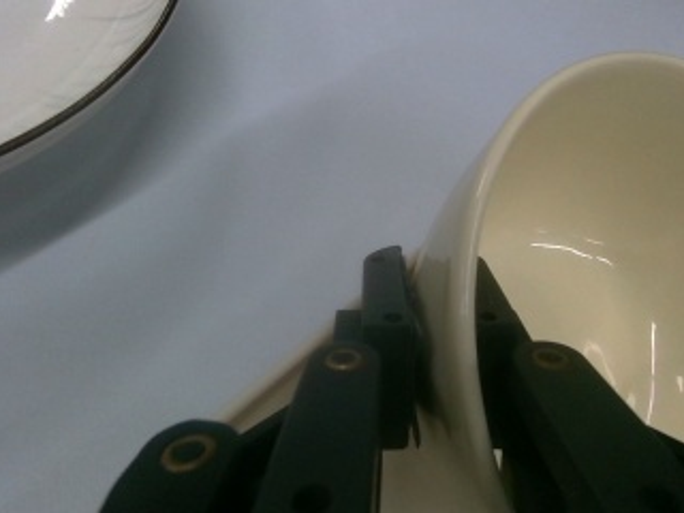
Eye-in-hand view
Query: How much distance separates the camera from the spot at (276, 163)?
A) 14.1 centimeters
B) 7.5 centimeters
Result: A) 14.1 centimeters
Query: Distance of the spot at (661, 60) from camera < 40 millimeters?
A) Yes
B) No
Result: B) No
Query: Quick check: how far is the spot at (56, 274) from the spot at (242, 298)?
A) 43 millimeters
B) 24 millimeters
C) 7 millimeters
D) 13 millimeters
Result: A) 43 millimeters
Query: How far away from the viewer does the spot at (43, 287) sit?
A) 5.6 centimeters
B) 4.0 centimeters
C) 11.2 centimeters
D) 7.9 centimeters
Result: C) 11.2 centimeters
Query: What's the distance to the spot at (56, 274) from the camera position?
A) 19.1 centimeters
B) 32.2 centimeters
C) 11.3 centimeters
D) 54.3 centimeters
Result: C) 11.3 centimeters
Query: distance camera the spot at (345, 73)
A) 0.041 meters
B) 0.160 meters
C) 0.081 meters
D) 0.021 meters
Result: B) 0.160 meters
